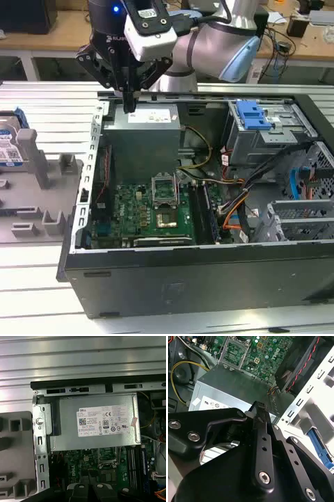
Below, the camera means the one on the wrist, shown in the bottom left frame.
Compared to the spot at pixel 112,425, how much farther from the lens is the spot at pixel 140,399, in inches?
5.9
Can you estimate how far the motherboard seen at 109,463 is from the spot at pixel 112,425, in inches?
6.5
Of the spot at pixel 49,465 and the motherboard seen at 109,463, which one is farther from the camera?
motherboard seen at 109,463
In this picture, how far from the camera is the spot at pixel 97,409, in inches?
8.7
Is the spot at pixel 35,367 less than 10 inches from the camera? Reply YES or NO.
NO
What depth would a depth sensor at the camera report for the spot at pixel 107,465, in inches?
14.1
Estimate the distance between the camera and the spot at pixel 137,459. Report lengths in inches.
14.1
